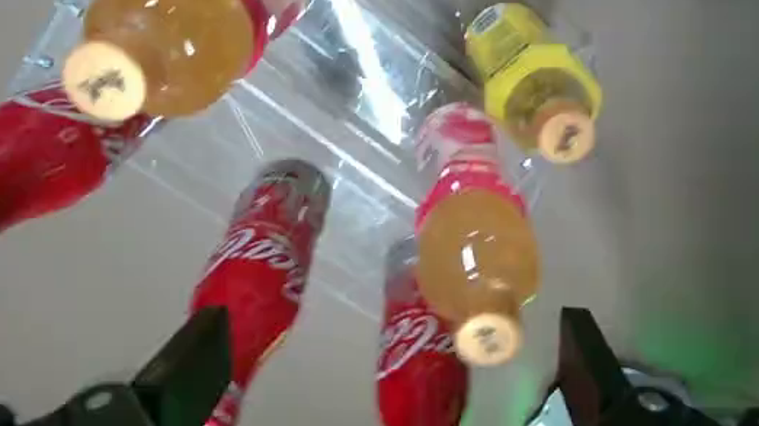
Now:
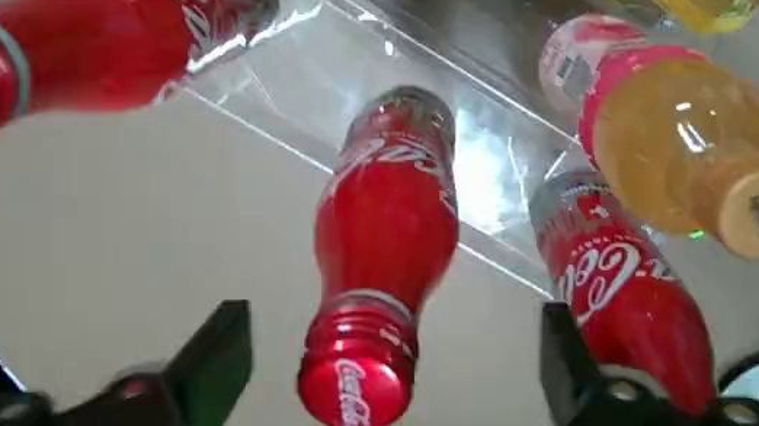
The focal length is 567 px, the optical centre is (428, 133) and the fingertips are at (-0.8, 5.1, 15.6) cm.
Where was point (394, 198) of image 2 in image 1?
[246, 293]
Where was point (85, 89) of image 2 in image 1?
[21, 210]
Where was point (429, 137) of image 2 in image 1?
[293, 225]
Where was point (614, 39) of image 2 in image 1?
[464, 142]
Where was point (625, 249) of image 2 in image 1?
[428, 322]
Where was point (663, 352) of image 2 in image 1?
[426, 410]
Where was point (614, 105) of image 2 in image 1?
[432, 215]
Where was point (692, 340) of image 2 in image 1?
[451, 403]
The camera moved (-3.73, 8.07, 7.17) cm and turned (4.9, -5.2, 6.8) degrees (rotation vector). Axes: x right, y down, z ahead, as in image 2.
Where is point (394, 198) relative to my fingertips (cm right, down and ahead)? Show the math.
In image 1: (246, 293)
Lens distortion: small
With the camera's turn undone = (246, 293) rotated by (-4.9, 5.2, -6.8) degrees = (320, 360)
Parallax in y = 360 - 198 = 162 px
Pixels from centre = 360 - 133 = 227 px
Depth = (focal length * move down - pixels from centre * move ahead) / parallax = (567 * 8.07 - 227 * 7.17) / 162 = (4575.69 - 1627.59) / 162 = 2948.1 / 162 = 18.2 cm
Right of the camera = (x - centre x) * depth / focal length = (394 - 428) * 18.2 / 567 = -1.1 cm
Down from the camera = (y - centre y) * depth / focal length = (198 - 133) * 18.2 / 567 = 2.1 cm
From the fingertips = (right, down, depth) - fingertips = (-1.1, 2.1, 18.2) - (-0.8, 5.1, 15.6) = (-0.3, -3.0, 2.6) cm
Is that point where the fingertips would close? no
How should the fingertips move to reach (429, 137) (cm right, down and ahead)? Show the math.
In image 1: (293, 225)
Lens distortion: small
With the camera's turn undone = (293, 225) rotated by (-4.9, 5.2, -6.8) degrees = (359, 286)
Parallax in y = 286 - 137 = 149 px
Pixels from centre = 286 - 133 = 153 px
Depth = (focal length * move down - pixels from centre * move ahead) / parallax = (567 * 8.07 - 153 * 7.17) / 149 = (4575.69 - 1097.01) / 149 = 3478.68 / 149 = 23.3 cm
Right of the camera = (x - centre x) * depth / focal length = (429 - 428) * 23.3 / 567 = 0.0 cm
Down from the camera = (y - centre y) * depth / focal length = (137 - 133) * 23.3 / 567 = 0.2 cm
From the fingertips = (right, down, depth) - fingertips = (0.0, 0.2, 23.3) - (-0.8, 5.1, 15.6) = (0.8, -4.9, 7.7) cm
Is that point where the fingertips would close? no
